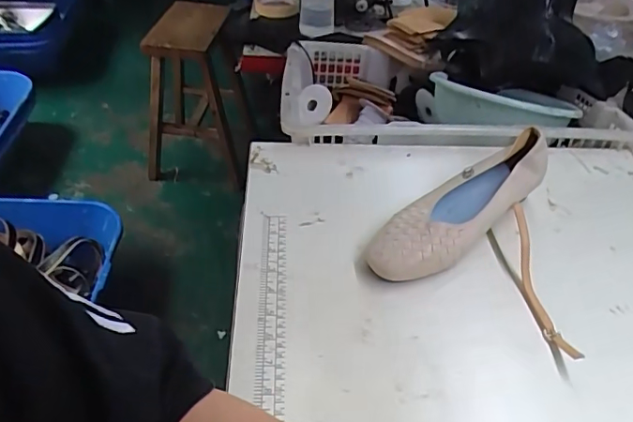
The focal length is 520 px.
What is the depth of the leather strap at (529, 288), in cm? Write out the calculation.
Edge pixels: (512, 206), (576, 359)
Physical size across the line of sight: about 15.8 cm
Apparent size = sqrt((576 - 512)^2 + (359 - 206)^2) = 166 px
Distance = focal length * physical size / apparent size = 520 * 15.8 / 166 = 49.5 cm
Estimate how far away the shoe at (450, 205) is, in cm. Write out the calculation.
Edge pixels: (370, 268), (548, 153)
Physical size across the line of sight: about 22.2 cm
Apparent size = sqrt((548 - 370)^2 + (268 - 153)^2) = 212 px
Distance = focal length * physical size / apparent size = 520 * 22.2 / 212 = 54.5 cm
